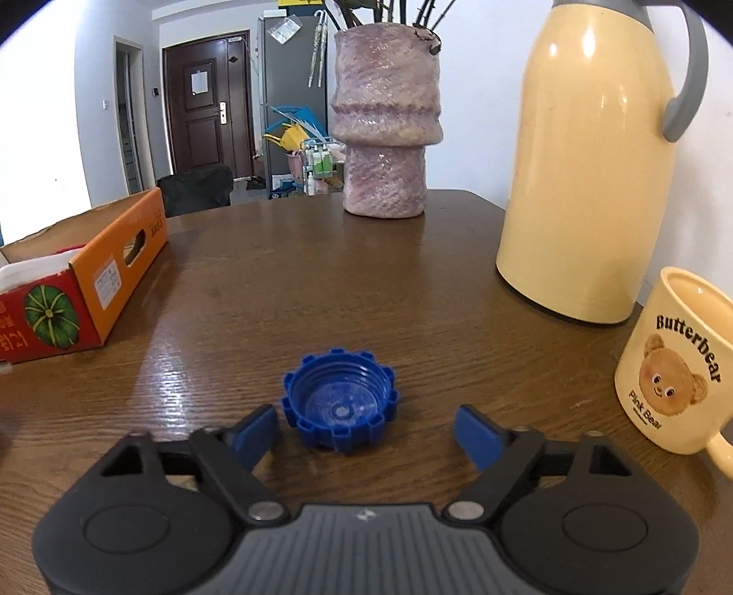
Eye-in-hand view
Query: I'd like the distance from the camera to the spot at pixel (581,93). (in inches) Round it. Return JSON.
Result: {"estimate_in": 6}
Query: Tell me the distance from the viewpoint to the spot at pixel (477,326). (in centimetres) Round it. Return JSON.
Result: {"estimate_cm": 23}
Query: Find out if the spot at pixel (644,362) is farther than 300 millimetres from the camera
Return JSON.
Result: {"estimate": false}
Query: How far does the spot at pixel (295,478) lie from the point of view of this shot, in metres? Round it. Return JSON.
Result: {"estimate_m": 0.14}
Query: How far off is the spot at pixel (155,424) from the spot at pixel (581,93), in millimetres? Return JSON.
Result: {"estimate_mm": 335}
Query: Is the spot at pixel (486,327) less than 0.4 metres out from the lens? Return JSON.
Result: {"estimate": true}
